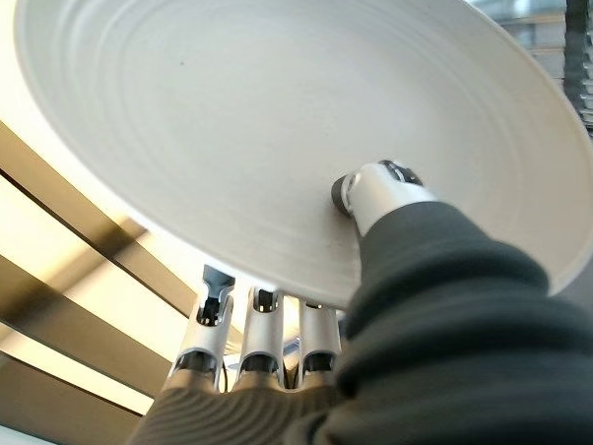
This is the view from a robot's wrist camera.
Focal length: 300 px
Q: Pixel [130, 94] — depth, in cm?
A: 11.4 cm
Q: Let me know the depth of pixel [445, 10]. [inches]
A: 7.0 in
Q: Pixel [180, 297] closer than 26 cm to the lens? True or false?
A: False
